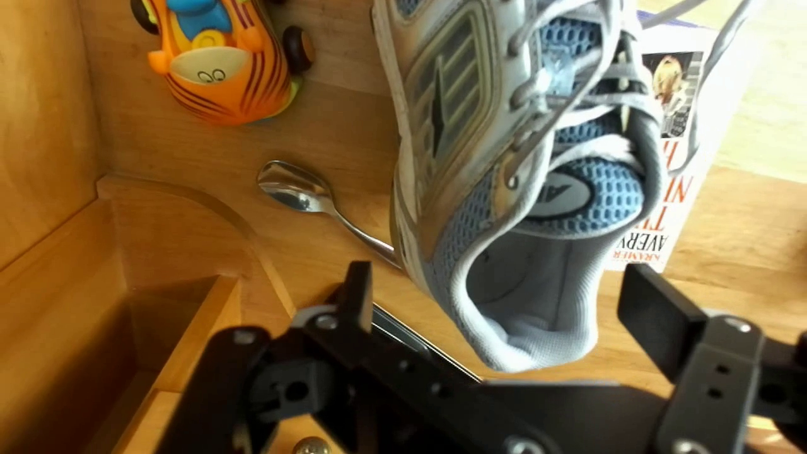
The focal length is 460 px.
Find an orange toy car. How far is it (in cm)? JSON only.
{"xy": [222, 62], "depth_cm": 27.8}
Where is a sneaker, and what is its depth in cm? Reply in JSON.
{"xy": [531, 172], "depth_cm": 14.8}
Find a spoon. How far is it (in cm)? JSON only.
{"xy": [290, 183], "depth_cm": 36.5}
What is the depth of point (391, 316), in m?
0.443
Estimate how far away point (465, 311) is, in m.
0.196
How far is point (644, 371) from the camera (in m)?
0.489
